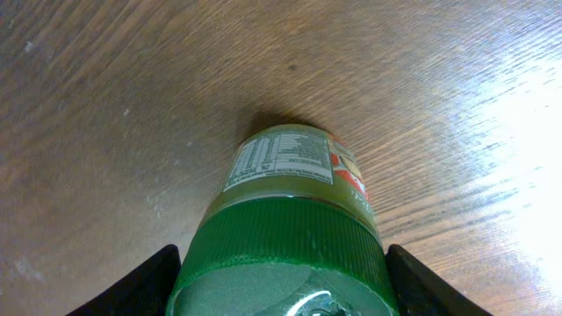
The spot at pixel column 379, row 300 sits 6.8 cm from the camera.
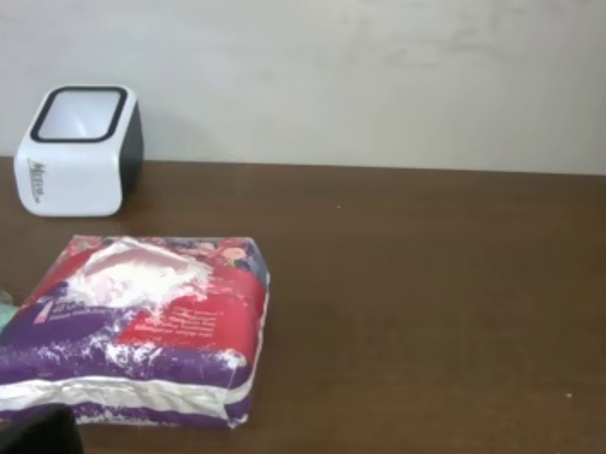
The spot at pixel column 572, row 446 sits 28.8 cm from the camera.
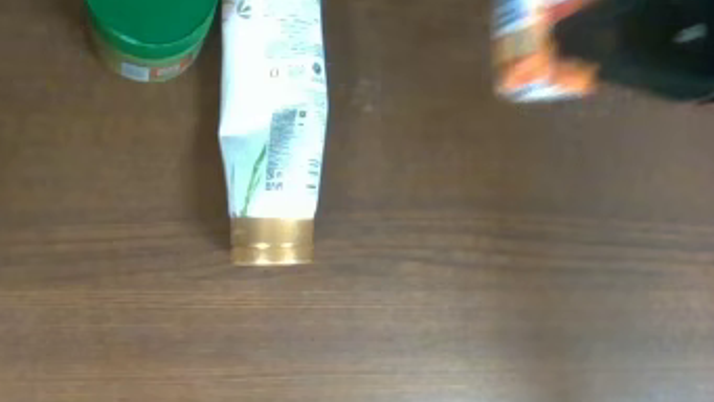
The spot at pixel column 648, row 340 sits 50.5 cm from the camera.
